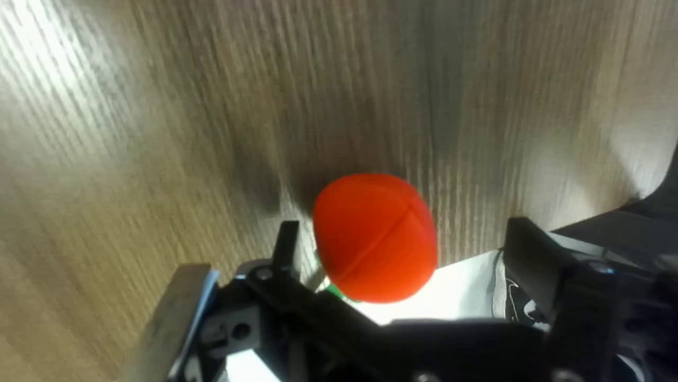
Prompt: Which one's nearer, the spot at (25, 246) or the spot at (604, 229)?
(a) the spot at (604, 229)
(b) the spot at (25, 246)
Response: b

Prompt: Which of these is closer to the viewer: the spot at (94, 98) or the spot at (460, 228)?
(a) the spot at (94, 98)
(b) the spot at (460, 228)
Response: a

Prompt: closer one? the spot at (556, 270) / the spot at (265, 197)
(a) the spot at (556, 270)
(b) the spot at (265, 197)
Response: a

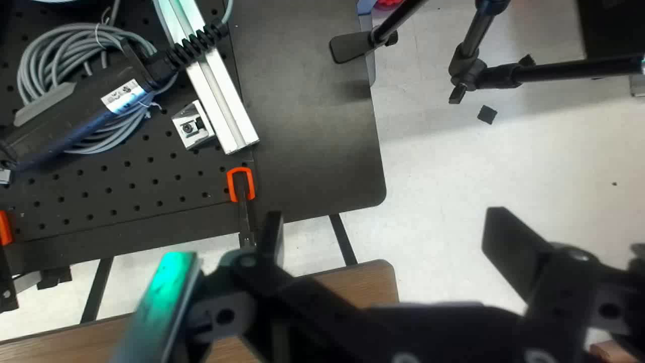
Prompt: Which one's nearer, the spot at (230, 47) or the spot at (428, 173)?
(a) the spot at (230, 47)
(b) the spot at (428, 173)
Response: a

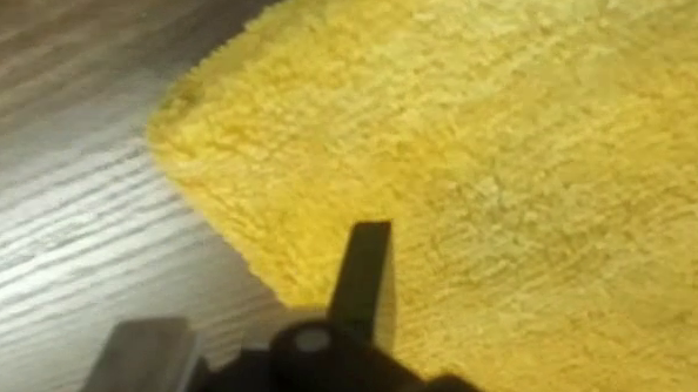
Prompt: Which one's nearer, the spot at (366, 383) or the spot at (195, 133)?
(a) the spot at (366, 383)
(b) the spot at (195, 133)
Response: a

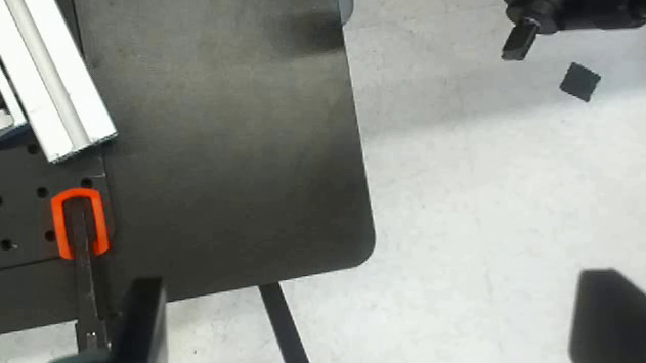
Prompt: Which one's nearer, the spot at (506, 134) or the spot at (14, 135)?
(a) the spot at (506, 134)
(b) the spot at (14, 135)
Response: b

